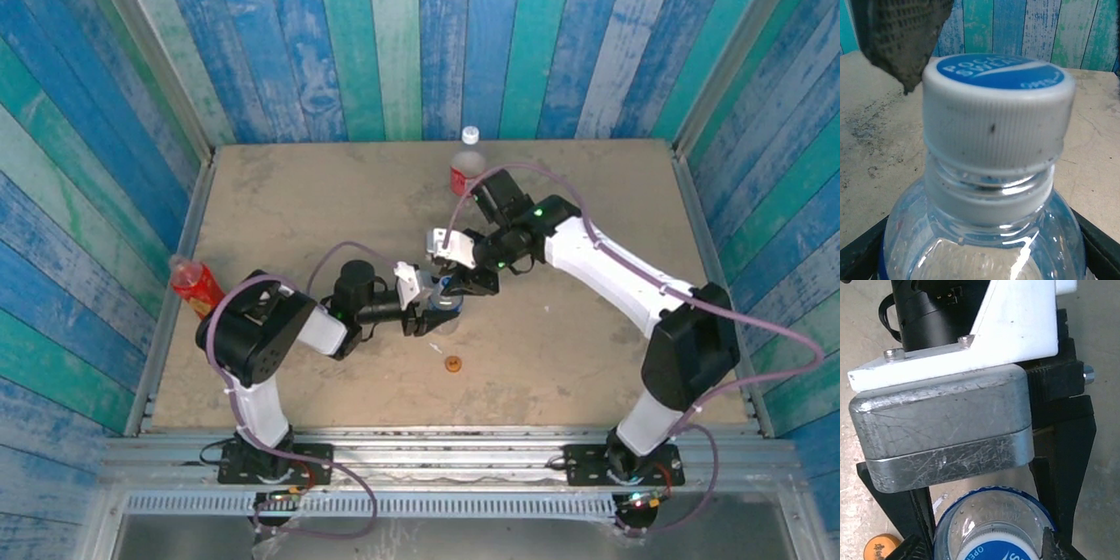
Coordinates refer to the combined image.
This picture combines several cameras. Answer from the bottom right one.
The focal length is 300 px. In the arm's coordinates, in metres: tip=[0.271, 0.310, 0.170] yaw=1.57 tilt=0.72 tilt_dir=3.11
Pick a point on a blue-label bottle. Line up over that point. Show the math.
Blue-label bottle: at (964, 528)
Where the gripper would land: (982, 547)
Offset right in the picture ~ -0.007 m
Offset up in the picture ~ 0.006 m
Picture right, in the arm's axes = (cos(yaw), sin(yaw)) = (cos(1.57), sin(1.57)) = (0.001, 1.000)
Picture up, in the arm's axes = (-sin(yaw), cos(yaw)) = (-1.000, 0.001)
Move = offset right * picture right + offset up * picture up = -0.007 * (0.001, 1.000) + 0.006 * (-1.000, 0.001) = (-0.006, -0.007) m
Goal = tip + move = (0.271, 0.310) + (-0.006, -0.007) = (0.265, 0.303) m
Length of the move = sqrt((-0.006)**2 + (-0.007)**2) = 0.009 m
Already lined up (within 0.02 m)? 0.009 < 0.02, so yes
